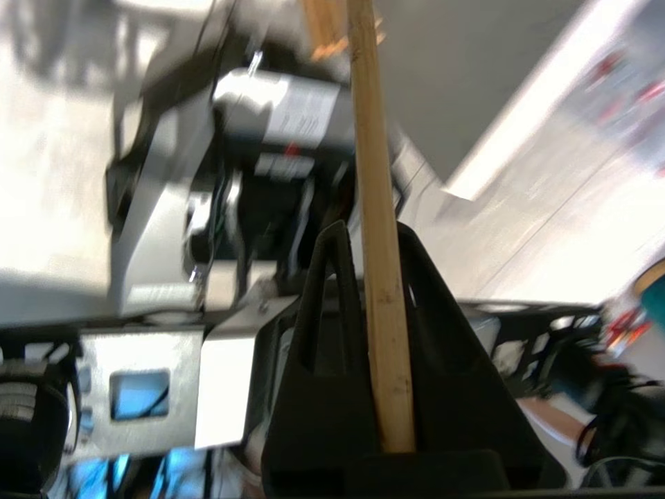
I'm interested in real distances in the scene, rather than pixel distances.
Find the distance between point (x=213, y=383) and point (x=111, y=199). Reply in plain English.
Looks like 48.6 centimeters.

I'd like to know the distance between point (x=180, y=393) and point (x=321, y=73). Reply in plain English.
Approximately 53.7 centimeters.

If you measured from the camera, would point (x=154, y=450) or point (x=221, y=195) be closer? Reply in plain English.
Point (x=154, y=450).

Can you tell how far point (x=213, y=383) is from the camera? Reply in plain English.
About 45.0 centimeters from the camera.

